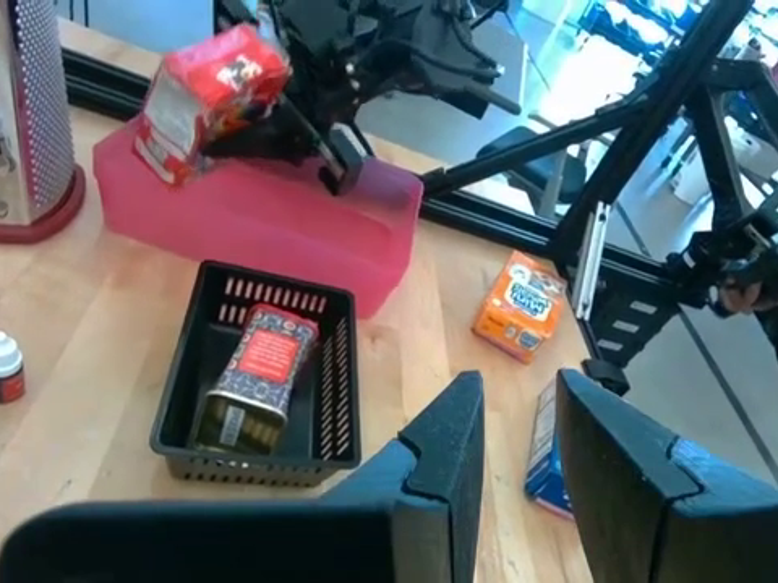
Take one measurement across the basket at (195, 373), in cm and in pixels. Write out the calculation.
Real size ~ 14.2 cm
Edges: (247, 483), (293, 281)
Size in pixels = sqrt((293 - 247)**2 + (483 - 281)**2) = 207 px
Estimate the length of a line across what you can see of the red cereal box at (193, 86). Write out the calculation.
Real size ~ 6.7 cm
Edges: (165, 56), (233, 130)
Size in pixels = sqrt((233 - 165)**2 + (130 - 56)**2) = 100 px
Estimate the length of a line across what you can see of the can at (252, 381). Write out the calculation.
Real size ~ 3.9 cm
Edges: (224, 372), (290, 395)
Size in pixels = sqrt((290 - 224)**2 + (395 - 372)**2) = 70 px
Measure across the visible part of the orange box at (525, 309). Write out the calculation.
Real size ~ 7.1 cm
Edges: (493, 289), (554, 327)
Size in pixels = sqrt((554 - 493)**2 + (327 - 289)**2) = 72 px
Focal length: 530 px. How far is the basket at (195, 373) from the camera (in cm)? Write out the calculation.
Distance = focal length * real size / size in pixels = 530 * 14.2 / 207 = 36.4 cm
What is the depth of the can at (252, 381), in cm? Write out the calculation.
Distance = focal length * real size / size in pixels = 530 * 3.9 / 70 = 29.5 cm
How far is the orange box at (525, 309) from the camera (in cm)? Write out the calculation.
Distance = focal length * real size / size in pixels = 530 * 7.1 / 72 = 52.3 cm
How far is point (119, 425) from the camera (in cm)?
31.4
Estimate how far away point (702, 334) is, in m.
2.687
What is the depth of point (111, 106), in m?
0.511
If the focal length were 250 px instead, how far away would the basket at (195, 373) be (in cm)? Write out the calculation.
Distance = focal length * real size / size in pixels = 250 * 14.2 / 207 = 17.1 cm
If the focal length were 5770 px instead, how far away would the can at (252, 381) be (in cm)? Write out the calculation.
Distance = focal length * real size / size in pixels = 5770 * 3.9 / 70 = 321.5 cm
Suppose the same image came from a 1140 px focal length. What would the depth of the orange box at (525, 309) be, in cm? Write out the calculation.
Distance = focal length * real size / size in pixels = 1140 * 7.1 / 72 = 112.4 cm
